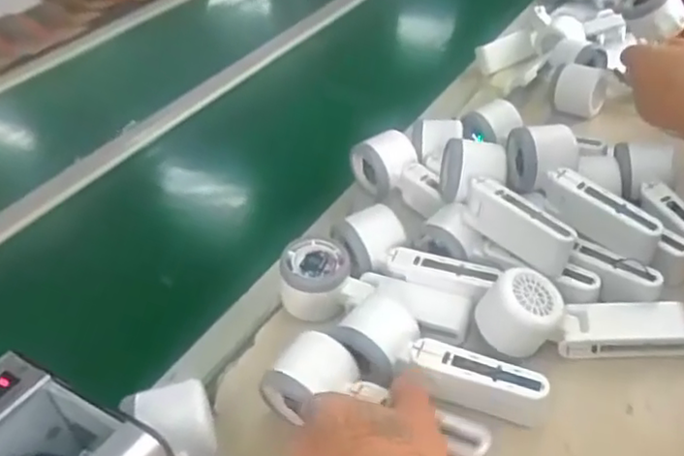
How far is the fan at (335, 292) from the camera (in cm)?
55.1
